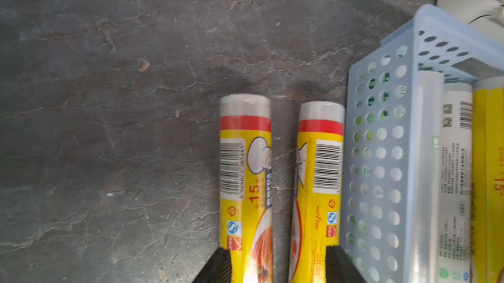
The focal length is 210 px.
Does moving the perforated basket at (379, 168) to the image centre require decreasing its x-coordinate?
yes
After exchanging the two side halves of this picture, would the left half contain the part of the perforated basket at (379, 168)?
yes
